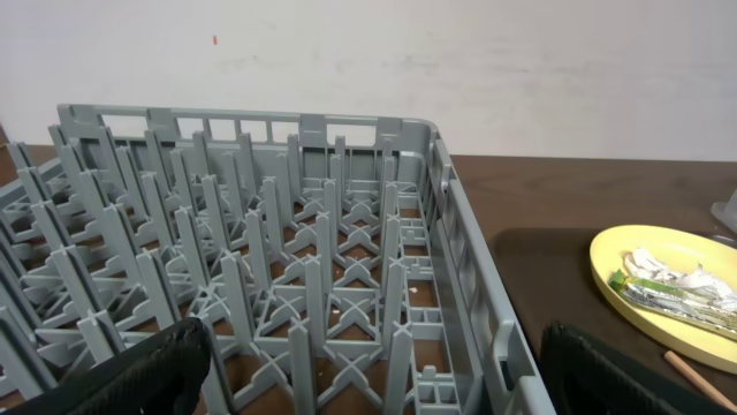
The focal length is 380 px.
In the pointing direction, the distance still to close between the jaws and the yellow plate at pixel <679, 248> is 269 millimetres.
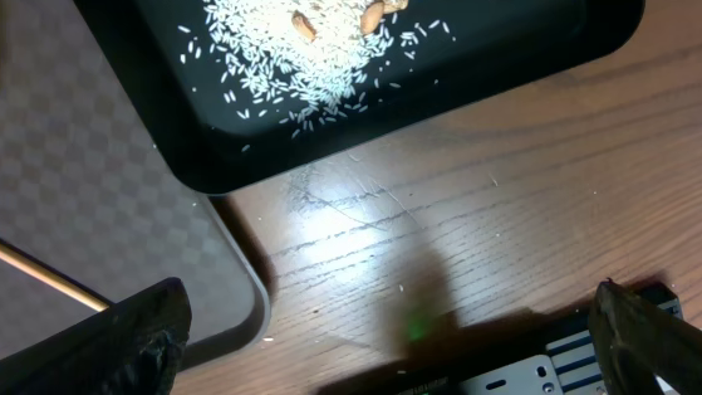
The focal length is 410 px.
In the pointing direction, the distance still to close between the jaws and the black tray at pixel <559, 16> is 192 millimetres.
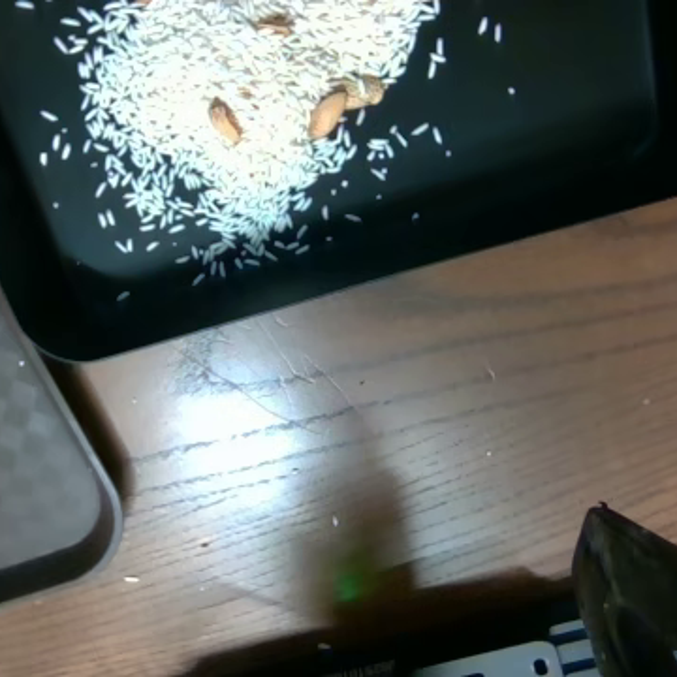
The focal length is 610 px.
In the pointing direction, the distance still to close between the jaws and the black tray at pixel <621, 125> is 183 millimetres.
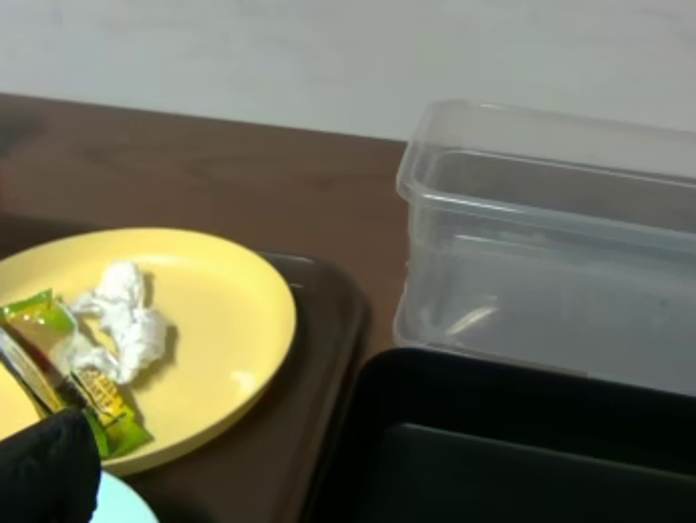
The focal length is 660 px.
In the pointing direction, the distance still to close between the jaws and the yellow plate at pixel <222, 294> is 260 millimetres.
